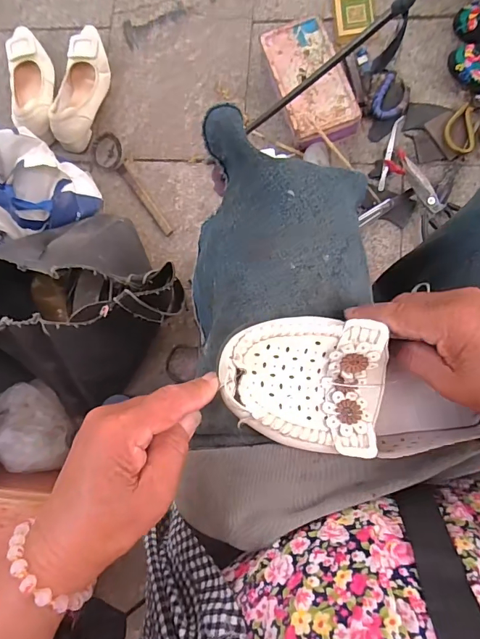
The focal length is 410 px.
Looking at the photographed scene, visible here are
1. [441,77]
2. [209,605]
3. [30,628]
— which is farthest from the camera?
[441,77]

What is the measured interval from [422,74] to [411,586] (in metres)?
0.826

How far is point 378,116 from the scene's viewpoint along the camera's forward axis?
29.32 inches

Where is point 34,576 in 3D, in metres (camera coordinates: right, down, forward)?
(-0.105, 0.131, 0.211)

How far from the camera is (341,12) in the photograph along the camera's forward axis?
77.9 cm

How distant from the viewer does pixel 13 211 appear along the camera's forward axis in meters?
0.635

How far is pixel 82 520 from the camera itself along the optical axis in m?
0.217

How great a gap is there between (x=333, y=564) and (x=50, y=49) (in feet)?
3.365

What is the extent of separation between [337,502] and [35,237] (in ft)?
1.716

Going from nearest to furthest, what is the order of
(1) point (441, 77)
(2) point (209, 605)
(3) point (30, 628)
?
(3) point (30, 628), (2) point (209, 605), (1) point (441, 77)

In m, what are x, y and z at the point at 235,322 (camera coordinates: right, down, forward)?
(-0.003, 0.002, 0.303)

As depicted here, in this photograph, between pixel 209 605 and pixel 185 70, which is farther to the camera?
pixel 185 70

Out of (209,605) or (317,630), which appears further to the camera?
(209,605)

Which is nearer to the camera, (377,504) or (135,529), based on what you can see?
(135,529)

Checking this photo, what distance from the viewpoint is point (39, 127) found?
2.492ft

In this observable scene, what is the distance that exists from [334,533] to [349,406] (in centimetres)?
8.0

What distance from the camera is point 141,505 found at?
223mm

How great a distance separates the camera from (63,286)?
0.668m

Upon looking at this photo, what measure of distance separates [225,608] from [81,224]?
59.4cm

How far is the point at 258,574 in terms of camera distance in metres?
0.256

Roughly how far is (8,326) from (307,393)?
1.328 ft

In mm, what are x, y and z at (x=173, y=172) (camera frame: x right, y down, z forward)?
(-127, -282, 792)

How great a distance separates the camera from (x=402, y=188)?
727mm
